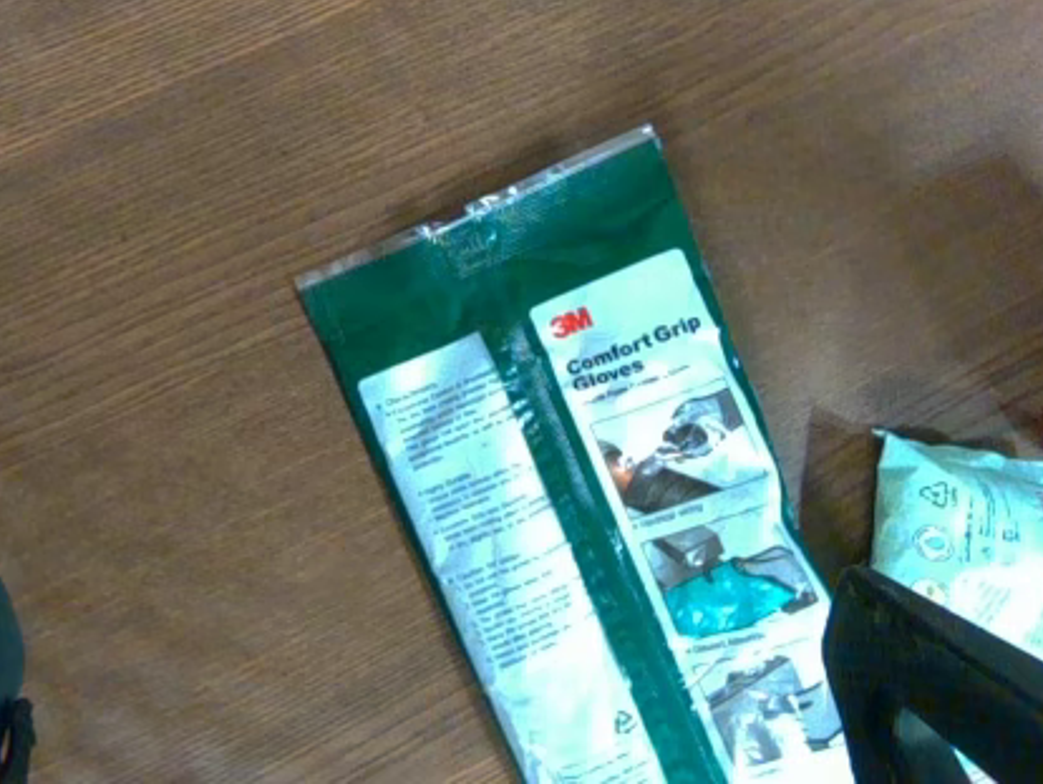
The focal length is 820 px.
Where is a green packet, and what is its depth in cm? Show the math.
Location: (522, 334)
Opposite edges: (429, 572), (769, 445)
Size in the image = √((769 - 429)² + (572 - 445)²) = 363 px
Actual size ≈ 13.3 cm
Depth = focal length · actual size / size in the image = 820 · 13.3 / 363 = 30.0 cm
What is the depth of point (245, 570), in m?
0.308
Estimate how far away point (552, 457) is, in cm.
30.2
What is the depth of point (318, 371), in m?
0.313
